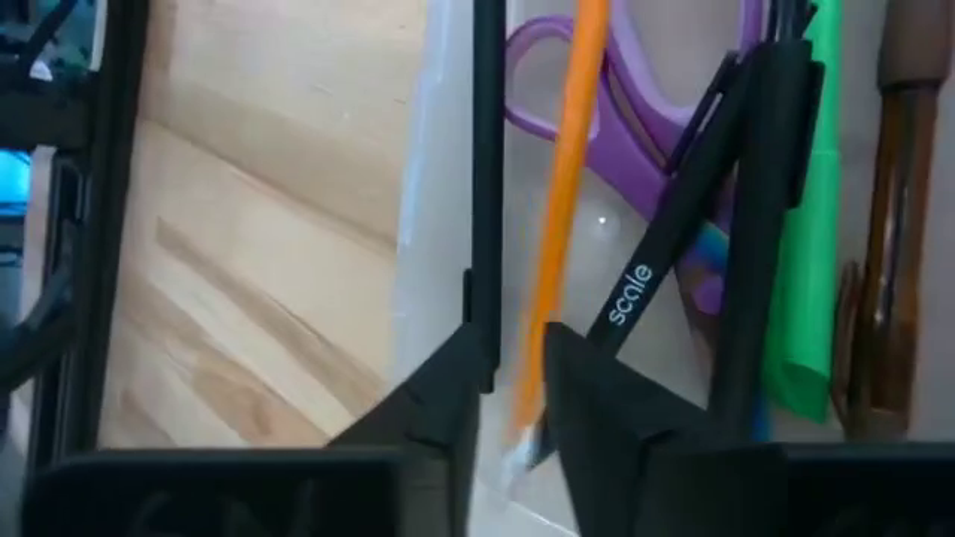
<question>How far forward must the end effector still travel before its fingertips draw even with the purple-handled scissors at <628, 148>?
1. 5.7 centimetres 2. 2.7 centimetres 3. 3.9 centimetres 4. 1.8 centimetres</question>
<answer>3</answer>
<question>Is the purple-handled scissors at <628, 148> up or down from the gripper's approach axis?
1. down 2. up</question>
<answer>2</answer>
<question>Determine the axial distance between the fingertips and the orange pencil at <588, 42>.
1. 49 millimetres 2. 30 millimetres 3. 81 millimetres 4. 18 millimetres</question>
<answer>1</answer>
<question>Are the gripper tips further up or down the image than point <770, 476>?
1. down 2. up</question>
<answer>2</answer>
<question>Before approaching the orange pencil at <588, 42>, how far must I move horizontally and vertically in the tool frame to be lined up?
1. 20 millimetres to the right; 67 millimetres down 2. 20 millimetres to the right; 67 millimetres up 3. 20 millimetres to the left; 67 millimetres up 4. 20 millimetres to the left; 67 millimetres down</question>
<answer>2</answer>
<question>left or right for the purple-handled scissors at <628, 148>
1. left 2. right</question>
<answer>2</answer>
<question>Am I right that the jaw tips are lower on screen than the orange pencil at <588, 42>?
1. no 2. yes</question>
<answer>2</answer>
